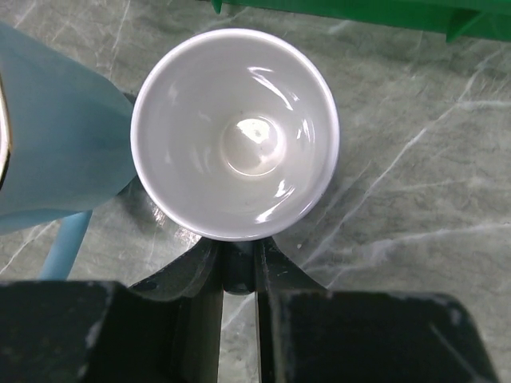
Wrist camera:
Which side of the image centre is crowded by the green crate at (453, 21), right or left? Answer in JSON. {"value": "right"}
To move the view from the white cup over to the mug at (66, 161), should the camera pan left or right? Answer in JSON. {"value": "left"}
Would the part of the green crate at (453, 21) be in the half of this photo touching the neighbouring image if the neighbour went on the left? Answer in JSON. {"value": "no"}
From the camera's view, is the claim 'the white cup is not left of the mug' mistaken? Answer in JSON. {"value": "no"}
